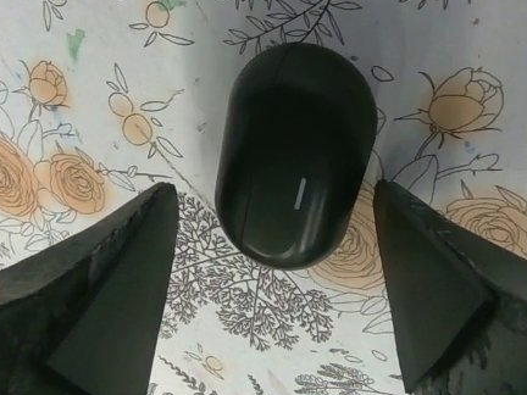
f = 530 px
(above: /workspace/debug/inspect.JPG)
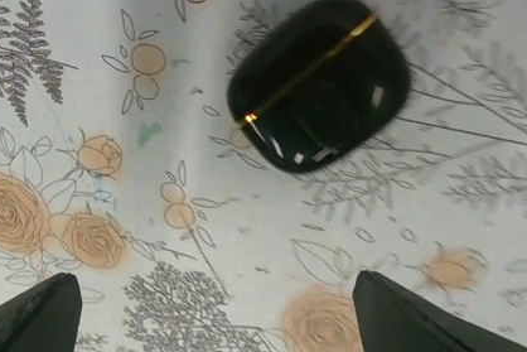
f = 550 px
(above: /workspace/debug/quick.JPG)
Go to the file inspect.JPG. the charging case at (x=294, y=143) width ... 4 centimetres.
